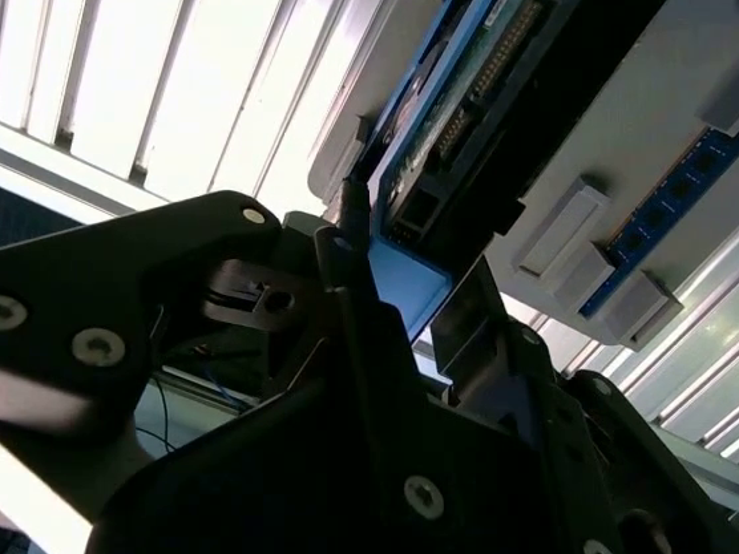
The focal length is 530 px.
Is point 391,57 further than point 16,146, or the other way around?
point 16,146

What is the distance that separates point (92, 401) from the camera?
0.199ft

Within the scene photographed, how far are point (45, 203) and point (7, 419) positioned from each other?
26.8 centimetres

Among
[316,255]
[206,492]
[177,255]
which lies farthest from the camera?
[316,255]

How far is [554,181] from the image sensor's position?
0.859ft

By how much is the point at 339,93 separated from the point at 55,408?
8.65 inches

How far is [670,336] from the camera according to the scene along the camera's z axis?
0.314 m

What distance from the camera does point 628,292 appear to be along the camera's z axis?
289 millimetres

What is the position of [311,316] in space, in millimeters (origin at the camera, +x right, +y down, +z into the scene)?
(-11, 7, 98)

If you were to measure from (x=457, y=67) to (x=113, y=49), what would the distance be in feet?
0.649

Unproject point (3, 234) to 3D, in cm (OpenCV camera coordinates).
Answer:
(-88.0, -10.2, 124.9)

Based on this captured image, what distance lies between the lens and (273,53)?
0.245 m

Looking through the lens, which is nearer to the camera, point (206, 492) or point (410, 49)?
point (206, 492)

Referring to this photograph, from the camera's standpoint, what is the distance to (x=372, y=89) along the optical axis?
244mm

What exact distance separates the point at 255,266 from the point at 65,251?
0.033m

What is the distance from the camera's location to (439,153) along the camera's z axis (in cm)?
11.0

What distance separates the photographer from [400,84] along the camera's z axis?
23.4cm

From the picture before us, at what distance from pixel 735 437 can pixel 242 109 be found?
0.378 metres

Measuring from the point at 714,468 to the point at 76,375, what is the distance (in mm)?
433

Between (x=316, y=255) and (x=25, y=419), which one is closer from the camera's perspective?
(x=25, y=419)

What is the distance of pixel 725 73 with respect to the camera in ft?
0.776

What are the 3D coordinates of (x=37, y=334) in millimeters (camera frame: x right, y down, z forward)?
(-40, 7, 63)

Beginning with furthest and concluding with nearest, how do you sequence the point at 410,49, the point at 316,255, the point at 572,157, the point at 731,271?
1. the point at 731,271
2. the point at 572,157
3. the point at 410,49
4. the point at 316,255
